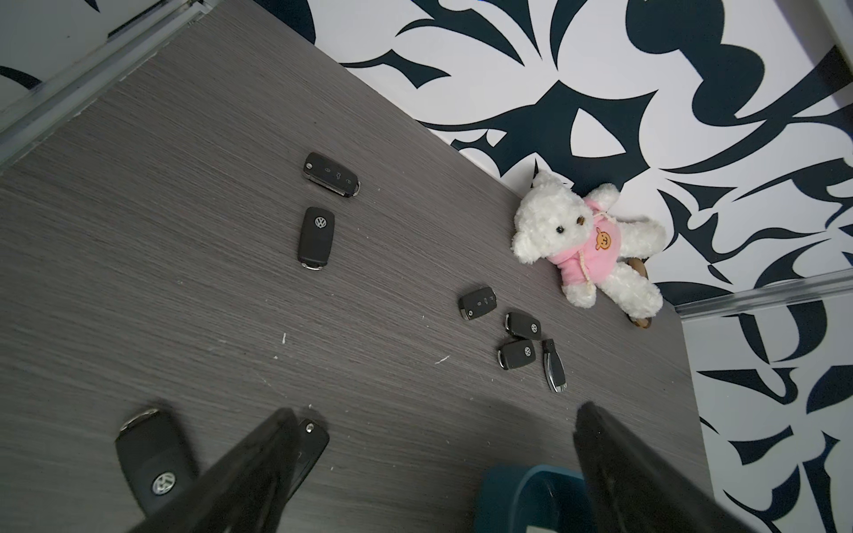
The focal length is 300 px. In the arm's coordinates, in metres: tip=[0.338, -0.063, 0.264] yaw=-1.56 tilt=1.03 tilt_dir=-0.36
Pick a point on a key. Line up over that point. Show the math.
Key: pixel (312, 438)
Spot straight below the gripper: (298, 419)
Offset right in the picture ≈ 0.011 m
Offset up in the picture ≈ -0.014 m
Picture right, in the arm's axes = (cos(yaw), sin(yaw)) = (cos(-1.56), sin(-1.56)) = (0.011, -1.000)
Picture up, in the arm's axes = (-sin(yaw), cos(yaw)) = (1.000, 0.011)
Move = offset right * picture right + offset up * picture up = 0.011 * (0.011, -1.000) + (-0.014) * (1.000, 0.011) = (-0.014, -0.011) m
New position = tip + move = (0.338, -0.063) + (-0.014, -0.011) = (0.324, -0.074) m
Length of the move = sqrt((-0.014)^2 + (-0.011)^2) = 0.018 m
Lined up before moving (within 0.02 m)? 0.018 < 0.02, so yes
